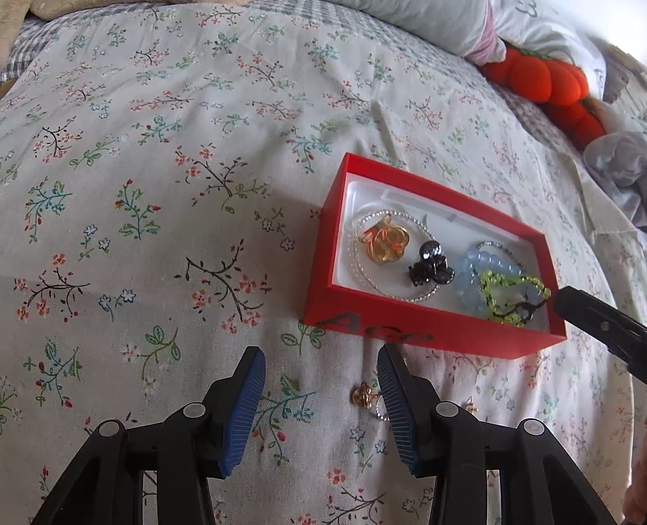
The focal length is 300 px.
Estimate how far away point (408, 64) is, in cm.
34.5
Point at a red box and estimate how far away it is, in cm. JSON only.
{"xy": [404, 327], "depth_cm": 16.1}
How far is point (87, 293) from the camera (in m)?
0.135
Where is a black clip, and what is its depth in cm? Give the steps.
Pixel: (430, 265)
Opposite edges: (409, 277), (446, 257)
Size in pixels = sqrt((446 - 409)^2 + (277 - 257)^2) = 42 px
Physical size: about 2.4 cm
Depth = focal length * physical size / size in pixels = 300 * 2.4 / 42 = 17.1 cm
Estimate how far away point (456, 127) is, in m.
0.366
